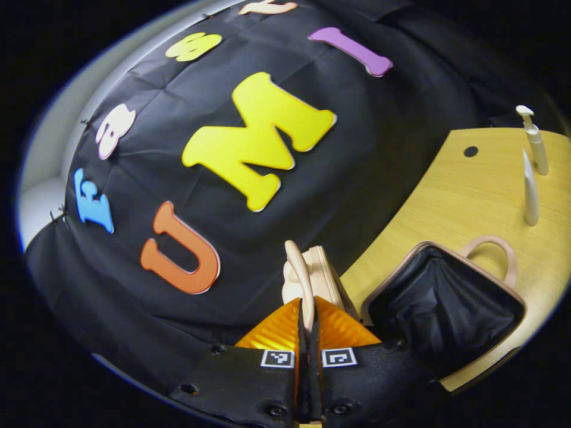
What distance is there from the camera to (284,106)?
0.41 m

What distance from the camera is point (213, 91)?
1.313 ft

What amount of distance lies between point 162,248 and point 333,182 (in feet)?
1.92

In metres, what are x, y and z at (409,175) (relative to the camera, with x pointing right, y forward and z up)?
(0.357, 0.455, 0.131)

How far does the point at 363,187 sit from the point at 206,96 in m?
0.54

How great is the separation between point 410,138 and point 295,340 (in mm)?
592

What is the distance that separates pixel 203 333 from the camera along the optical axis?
558 mm

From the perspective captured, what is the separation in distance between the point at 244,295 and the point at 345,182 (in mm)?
503

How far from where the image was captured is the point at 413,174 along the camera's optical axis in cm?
45.3

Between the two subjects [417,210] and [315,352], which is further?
[417,210]

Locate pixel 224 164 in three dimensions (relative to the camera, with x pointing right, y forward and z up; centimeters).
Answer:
(-16.1, 45.8, 14.5)

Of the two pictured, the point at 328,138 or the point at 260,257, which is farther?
the point at 260,257

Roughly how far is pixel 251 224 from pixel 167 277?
1.321ft

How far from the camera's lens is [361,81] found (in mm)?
376

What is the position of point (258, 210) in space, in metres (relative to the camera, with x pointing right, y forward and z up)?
(-0.071, 0.489, 0.011)

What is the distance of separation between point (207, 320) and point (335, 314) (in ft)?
2.27

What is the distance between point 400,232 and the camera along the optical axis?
46.7 centimetres

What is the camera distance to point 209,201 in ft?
1.61

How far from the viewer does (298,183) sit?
46.8cm

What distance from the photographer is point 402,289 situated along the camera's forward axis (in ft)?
1.06

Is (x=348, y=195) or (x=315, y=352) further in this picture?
(x=348, y=195)
